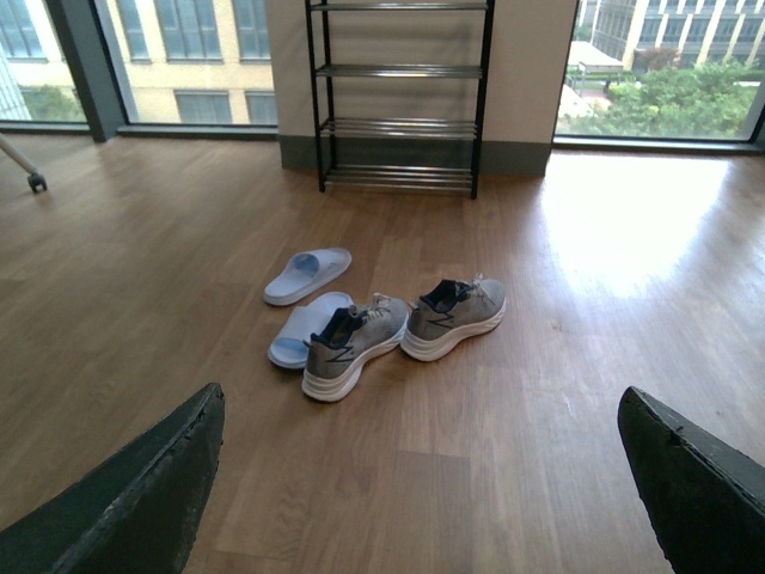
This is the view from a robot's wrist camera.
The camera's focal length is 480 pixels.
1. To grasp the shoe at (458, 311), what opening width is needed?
~4.2 in
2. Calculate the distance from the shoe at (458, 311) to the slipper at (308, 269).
~14.8 in
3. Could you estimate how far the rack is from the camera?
~62.3 in
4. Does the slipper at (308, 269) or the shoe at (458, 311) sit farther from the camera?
The slipper
